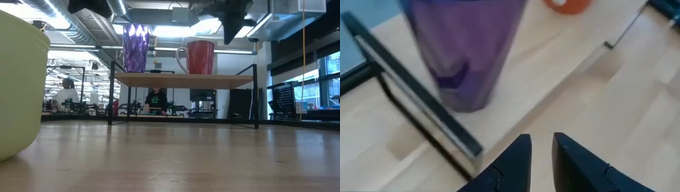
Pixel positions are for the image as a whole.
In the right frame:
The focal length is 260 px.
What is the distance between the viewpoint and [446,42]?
0.532ft

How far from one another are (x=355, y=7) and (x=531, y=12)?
1532 mm

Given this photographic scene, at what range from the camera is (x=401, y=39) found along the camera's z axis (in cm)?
30.1

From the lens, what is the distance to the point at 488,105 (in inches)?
10.80

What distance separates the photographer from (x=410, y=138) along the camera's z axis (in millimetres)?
395

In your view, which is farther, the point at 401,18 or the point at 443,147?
the point at 443,147

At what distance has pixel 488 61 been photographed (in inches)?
7.50

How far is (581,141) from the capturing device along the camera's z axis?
1.410ft

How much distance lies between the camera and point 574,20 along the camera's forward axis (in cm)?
35.7

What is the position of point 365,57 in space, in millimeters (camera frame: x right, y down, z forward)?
(-165, -44, 296)

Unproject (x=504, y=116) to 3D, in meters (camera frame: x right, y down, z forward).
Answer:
(-0.006, 0.021, 0.271)

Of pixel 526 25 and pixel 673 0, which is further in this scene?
pixel 673 0

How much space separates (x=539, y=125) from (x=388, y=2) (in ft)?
4.943

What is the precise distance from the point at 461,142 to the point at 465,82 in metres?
0.053

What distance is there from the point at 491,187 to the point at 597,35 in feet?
1.087

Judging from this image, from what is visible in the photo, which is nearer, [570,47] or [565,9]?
[570,47]

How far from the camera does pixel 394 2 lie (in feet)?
5.146
